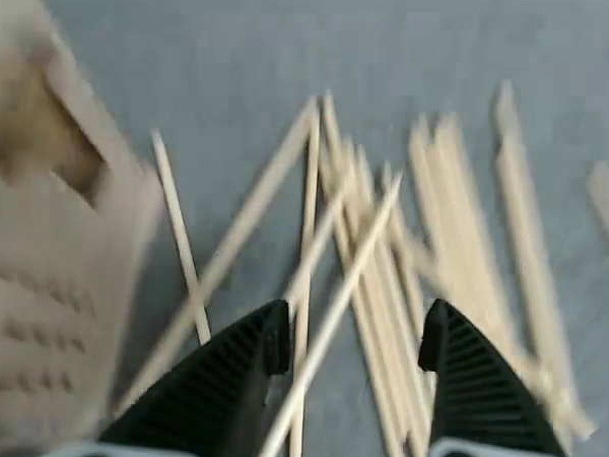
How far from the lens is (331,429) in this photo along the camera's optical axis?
0.208 meters

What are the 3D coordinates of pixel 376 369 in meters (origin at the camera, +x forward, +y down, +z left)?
(0.217, 0.067, -0.034)

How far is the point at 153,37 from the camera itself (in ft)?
1.038

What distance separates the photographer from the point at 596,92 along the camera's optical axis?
0.294 metres

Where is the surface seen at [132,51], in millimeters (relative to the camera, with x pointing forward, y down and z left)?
(311, -118, 115)

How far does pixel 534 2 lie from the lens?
335mm

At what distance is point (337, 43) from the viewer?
0.315 metres

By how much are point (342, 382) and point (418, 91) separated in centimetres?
18.8

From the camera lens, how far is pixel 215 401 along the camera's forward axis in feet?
0.295

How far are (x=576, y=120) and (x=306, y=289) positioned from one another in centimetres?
20.4

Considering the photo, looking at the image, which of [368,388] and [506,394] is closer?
[506,394]

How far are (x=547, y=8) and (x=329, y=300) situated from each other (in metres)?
0.279

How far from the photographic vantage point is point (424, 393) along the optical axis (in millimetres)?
213

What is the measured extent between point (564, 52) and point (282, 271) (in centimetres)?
25.1

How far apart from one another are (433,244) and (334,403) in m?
0.096

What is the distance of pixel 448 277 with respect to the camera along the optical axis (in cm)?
23.3

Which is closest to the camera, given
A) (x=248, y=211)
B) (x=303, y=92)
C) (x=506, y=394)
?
(x=506, y=394)

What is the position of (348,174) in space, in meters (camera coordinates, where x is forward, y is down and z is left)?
(0.265, -0.032, -0.026)

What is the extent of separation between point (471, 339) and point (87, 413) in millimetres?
178

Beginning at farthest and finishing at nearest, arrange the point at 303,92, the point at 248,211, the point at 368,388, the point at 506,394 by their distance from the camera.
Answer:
the point at 303,92, the point at 248,211, the point at 368,388, the point at 506,394

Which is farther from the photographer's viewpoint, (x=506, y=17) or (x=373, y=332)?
(x=506, y=17)

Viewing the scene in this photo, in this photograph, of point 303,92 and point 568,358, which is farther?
point 303,92

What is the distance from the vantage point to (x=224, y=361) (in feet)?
0.332
